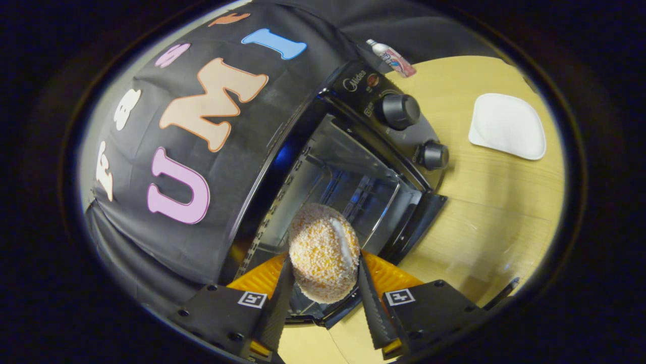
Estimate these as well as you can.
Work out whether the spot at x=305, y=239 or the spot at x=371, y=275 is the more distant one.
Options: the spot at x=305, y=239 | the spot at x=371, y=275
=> the spot at x=305, y=239
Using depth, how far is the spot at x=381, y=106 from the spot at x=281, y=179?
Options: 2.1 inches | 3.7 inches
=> 3.7 inches
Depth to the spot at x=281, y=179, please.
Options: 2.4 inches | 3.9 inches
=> 3.9 inches
